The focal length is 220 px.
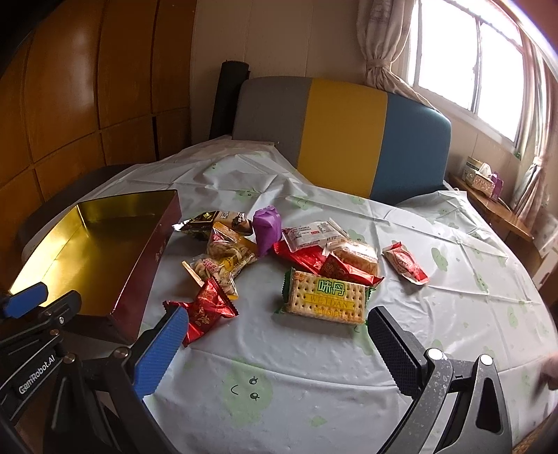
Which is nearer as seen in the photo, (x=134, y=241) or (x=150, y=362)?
(x=150, y=362)

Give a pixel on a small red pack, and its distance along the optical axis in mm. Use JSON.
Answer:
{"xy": [405, 262], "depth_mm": 298}

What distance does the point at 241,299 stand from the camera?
0.239 m

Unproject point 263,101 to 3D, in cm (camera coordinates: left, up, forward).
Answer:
(6.9, 71.2, 90.3)

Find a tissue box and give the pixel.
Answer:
[480, 178]

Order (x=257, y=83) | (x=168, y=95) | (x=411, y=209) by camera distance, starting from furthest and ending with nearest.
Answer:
(x=168, y=95), (x=257, y=83), (x=411, y=209)

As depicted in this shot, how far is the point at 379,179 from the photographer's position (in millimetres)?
893

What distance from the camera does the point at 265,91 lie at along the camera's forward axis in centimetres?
88.4

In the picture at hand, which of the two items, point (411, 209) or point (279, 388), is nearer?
point (279, 388)

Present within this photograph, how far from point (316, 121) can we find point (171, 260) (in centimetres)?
89.9

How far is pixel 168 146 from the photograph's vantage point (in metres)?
1.162

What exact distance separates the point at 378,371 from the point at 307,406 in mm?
83

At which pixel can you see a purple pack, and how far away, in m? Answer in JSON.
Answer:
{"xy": [267, 229], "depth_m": 0.277}

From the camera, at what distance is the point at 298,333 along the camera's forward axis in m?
0.210

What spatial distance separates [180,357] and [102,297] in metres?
0.151

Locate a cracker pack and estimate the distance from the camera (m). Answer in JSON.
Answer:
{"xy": [324, 293], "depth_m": 0.226}

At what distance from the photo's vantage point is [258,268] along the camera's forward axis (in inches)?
10.98

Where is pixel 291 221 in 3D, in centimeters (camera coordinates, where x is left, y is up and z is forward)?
(-2.4, 3.9, 36.9)

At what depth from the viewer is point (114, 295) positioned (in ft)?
0.715

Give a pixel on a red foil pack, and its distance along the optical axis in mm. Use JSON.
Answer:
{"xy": [206, 311], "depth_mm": 201}

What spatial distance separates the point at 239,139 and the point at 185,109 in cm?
62.2

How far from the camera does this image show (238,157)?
1.888 feet
